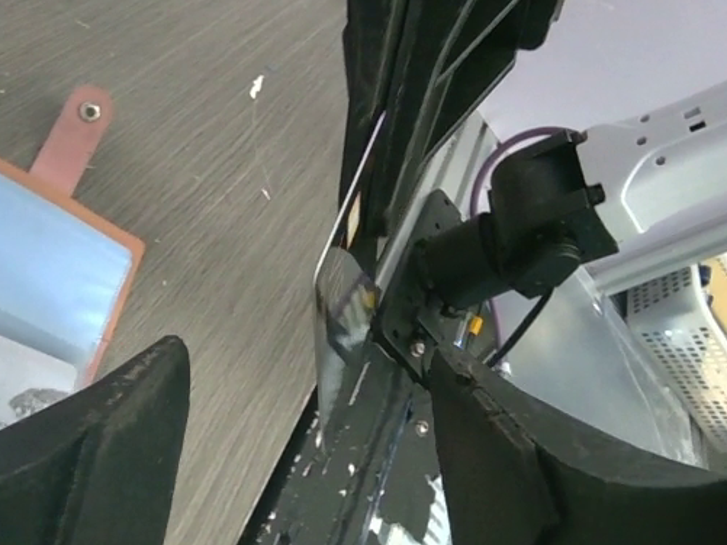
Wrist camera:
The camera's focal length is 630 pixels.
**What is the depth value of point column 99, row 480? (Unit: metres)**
~0.079 m.

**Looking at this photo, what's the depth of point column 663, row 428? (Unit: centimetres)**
~78.8 cm.

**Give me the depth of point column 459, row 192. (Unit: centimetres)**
~62.3 cm.

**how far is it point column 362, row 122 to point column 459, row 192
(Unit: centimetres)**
~48.6 cm.

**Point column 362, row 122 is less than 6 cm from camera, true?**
No.

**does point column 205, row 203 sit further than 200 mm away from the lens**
Yes.

